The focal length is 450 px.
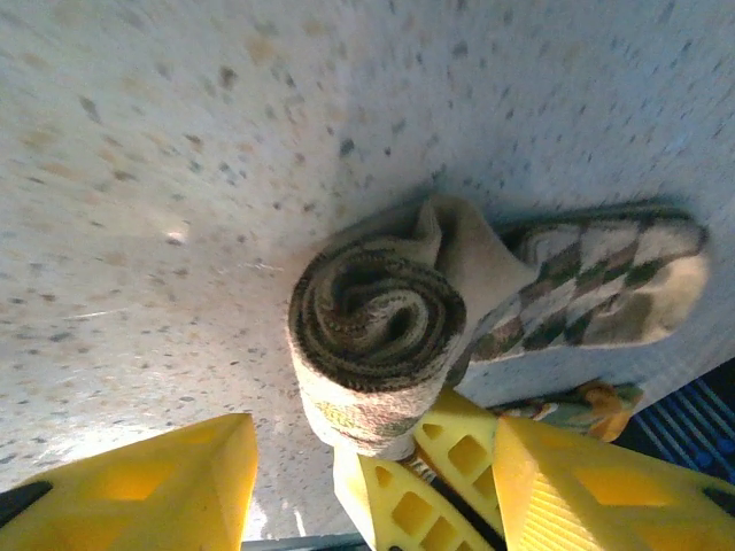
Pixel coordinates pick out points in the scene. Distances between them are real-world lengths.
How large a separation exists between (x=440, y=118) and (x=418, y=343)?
0.159 feet

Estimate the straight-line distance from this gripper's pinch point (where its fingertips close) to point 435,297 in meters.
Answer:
0.03

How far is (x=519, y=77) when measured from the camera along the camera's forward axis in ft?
0.32

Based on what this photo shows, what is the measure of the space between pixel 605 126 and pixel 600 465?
93mm

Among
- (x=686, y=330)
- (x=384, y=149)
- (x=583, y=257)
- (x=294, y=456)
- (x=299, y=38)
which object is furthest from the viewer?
(x=686, y=330)

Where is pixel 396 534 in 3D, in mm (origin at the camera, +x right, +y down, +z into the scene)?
(9, 76, 130)

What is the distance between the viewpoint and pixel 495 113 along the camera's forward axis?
0.10m

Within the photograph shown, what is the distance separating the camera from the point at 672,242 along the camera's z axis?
0.17 m

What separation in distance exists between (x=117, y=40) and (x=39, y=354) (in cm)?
7.3

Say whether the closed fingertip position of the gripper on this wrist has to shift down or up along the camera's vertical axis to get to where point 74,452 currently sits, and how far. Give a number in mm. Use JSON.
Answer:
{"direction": "down", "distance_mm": 19}

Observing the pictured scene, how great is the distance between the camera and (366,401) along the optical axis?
9.6 centimetres

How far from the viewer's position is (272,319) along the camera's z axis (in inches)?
4.88

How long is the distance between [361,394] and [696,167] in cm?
15.3

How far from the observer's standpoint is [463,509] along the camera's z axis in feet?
0.46

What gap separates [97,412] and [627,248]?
0.18 metres

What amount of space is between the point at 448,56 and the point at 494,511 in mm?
129

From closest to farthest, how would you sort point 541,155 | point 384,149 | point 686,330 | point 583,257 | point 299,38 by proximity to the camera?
point 299,38, point 384,149, point 541,155, point 583,257, point 686,330

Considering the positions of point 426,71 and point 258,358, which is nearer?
point 426,71

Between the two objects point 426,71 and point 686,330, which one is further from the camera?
point 686,330

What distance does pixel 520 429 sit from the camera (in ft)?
0.27

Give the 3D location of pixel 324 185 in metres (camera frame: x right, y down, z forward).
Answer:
(-0.009, -0.019, 0.096)

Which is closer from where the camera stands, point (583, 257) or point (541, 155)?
point (541, 155)

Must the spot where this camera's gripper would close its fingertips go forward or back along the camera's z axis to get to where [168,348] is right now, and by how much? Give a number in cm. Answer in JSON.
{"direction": "forward", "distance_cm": 2.2}

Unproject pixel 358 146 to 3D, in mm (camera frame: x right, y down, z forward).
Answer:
(-2, -27, 92)

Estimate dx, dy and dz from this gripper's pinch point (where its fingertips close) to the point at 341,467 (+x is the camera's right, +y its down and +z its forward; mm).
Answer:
(-10, 28, 52)

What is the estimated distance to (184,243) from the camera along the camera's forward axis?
0.303ft

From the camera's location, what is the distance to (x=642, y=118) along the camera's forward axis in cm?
12.5
